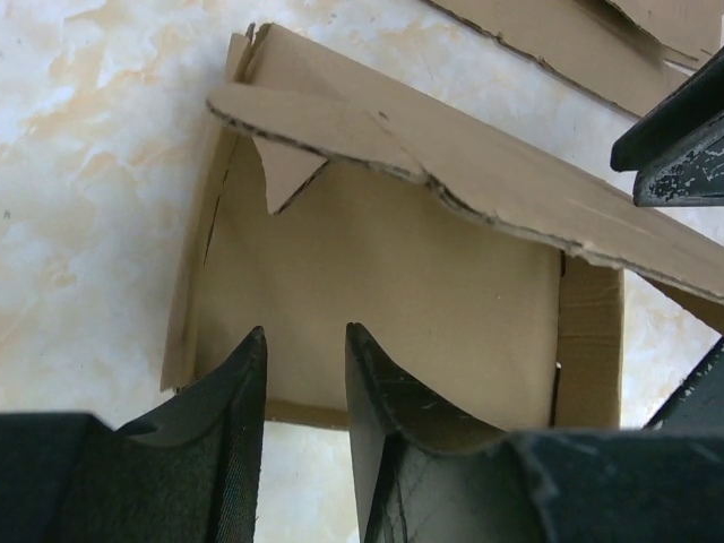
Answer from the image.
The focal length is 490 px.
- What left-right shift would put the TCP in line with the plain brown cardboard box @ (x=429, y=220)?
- 5.8 centimeters to the right
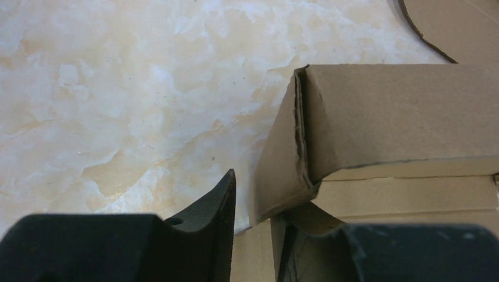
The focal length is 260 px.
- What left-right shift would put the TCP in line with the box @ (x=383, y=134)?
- 3.8 centimeters to the right
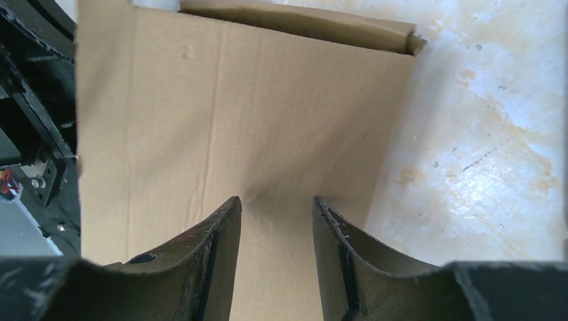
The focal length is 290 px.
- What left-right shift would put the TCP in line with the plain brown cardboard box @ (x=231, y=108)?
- 2.3 centimeters to the left
